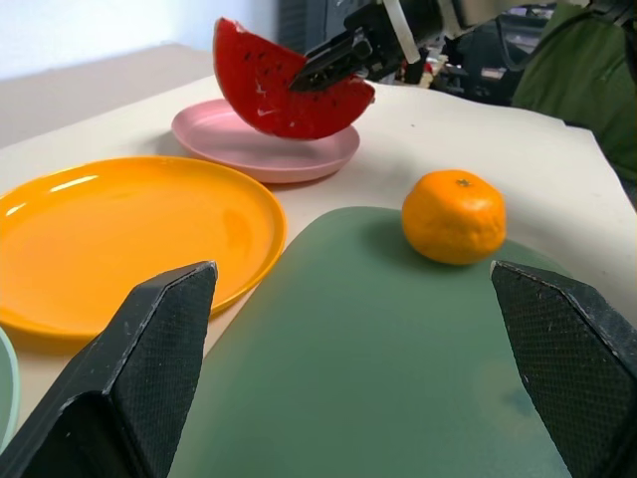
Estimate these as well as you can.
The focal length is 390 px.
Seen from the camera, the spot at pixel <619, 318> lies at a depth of 6.7 cm.
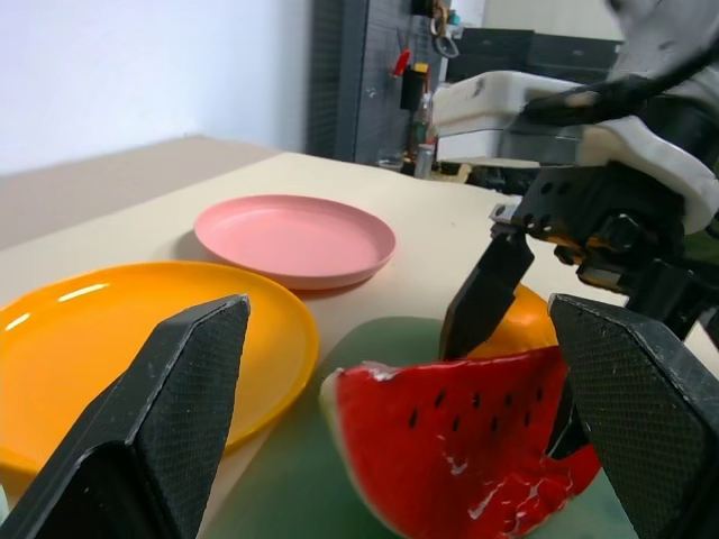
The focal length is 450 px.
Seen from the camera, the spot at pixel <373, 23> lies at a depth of 101.6 cm.
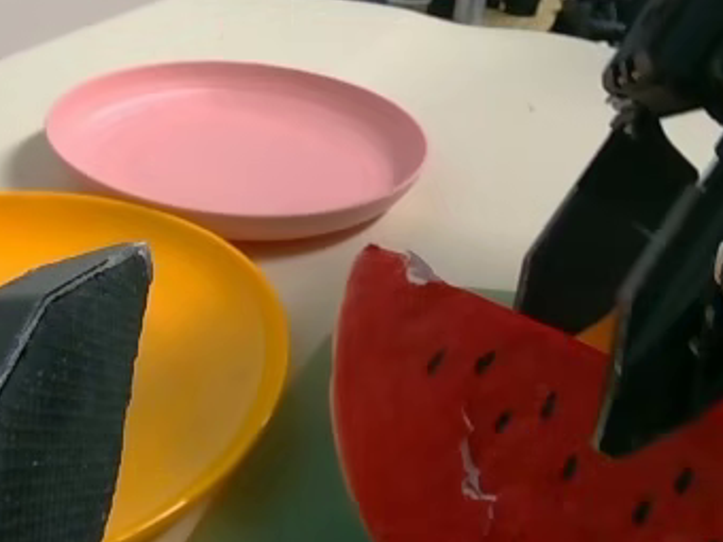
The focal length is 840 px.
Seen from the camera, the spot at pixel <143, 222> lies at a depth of 34.6 cm.
